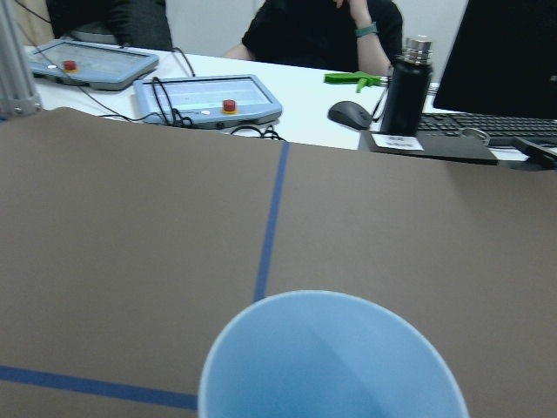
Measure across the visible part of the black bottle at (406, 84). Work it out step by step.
Physical size ≈ 6.5 cm
Edge pixels: (391, 81), (427, 90)
Size in pixels = √((427 - 391)² + (90 - 81)²) = 37 px
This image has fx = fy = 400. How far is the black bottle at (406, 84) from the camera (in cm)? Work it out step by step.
Distance = focal length · physical size / size in pixels = 400 · 6.5 / 37 = 70.3 cm
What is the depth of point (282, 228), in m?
0.439
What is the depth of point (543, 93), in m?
0.613
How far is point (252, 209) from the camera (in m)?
0.462
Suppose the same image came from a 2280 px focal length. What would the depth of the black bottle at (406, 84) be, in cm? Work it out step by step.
Distance = focal length · physical size / size in pixels = 2280 · 6.5 / 37 = 400.5 cm
